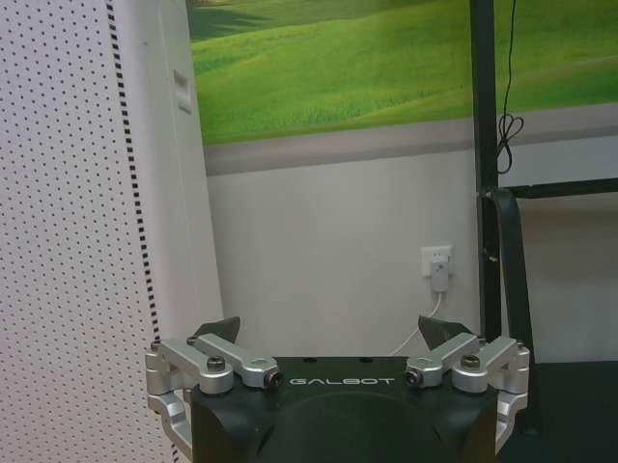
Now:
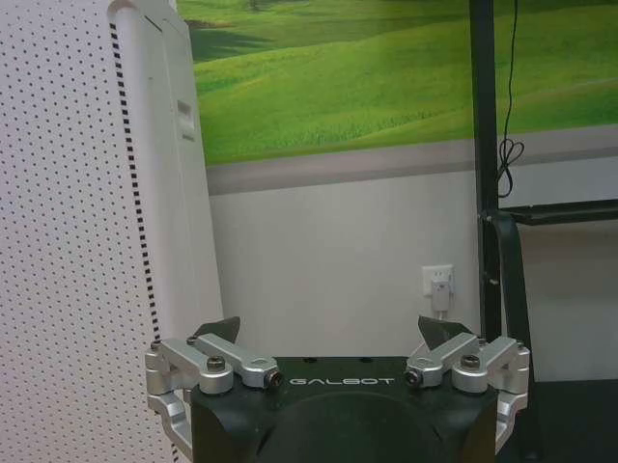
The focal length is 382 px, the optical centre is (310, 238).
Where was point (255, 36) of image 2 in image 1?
[253, 14]
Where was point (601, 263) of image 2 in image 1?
[601, 243]
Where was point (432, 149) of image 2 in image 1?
[431, 128]
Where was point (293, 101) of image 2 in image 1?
[291, 80]
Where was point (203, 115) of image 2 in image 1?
[200, 93]
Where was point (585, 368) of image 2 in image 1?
[585, 350]
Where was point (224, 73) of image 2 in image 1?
[222, 52]
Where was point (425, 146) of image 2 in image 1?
[424, 125]
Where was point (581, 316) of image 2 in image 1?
[581, 297]
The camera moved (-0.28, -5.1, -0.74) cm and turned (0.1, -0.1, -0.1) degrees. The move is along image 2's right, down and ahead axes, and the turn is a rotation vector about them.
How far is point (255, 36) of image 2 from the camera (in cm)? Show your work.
In image 1: (253, 14)
Lens distortion: small
With the camera's turn undone = (253, 14) rotated by (-0.1, 0.1, 0.1) degrees = (254, 15)
Shift in y = 15 − 36 = -21 px
Pixels from centre = 15 − 238 = -223 px
Depth = (focal length × move down − pixels from centre × move ahead) ÷ shift = (382 × (-5.1) − (-223) × (-0.74)) ÷ (-21) = (-1948.2 − 165.02) ÷ (-21) = -2113.22 ÷ (-21) = 100.6 cm
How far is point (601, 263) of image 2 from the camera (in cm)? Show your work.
In image 1: (601, 243)
Lens distortion: small
With the camera's turn undone = (601, 243) rotated by (-0.1, 0.1, 0.1) degrees = (602, 244)
Shift in y = 244 − 263 = -19 px
Pixels from centre = 244 − 238 = 6 px
Depth = (focal length × move down − pixels from centre × move ahead) ÷ shift = (382 × (-5.1) − 6 × (-0.74)) ÷ (-19) = (-1948.2 − (-4.44)) ÷ (-19) = -1943.76 ÷ (-19) = 102.3 cm
